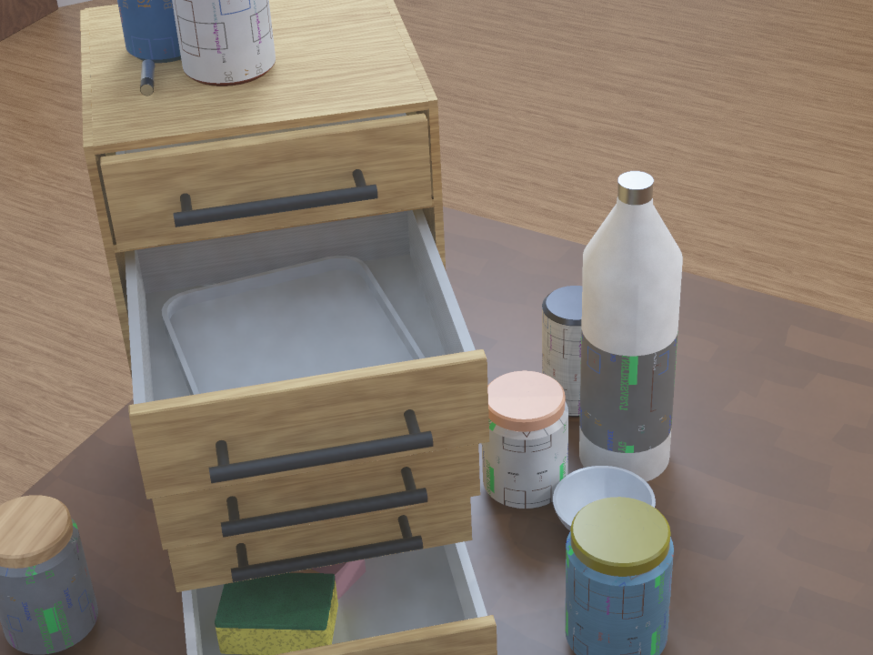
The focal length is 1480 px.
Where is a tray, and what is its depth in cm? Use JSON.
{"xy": [285, 326], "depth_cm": 118.2}
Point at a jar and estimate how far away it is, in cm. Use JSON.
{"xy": [618, 579], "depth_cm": 116.8}
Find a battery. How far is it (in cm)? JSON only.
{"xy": [147, 77], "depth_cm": 115.3}
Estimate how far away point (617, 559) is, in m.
1.163
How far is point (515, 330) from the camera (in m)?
1.625
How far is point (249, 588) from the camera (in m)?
1.261
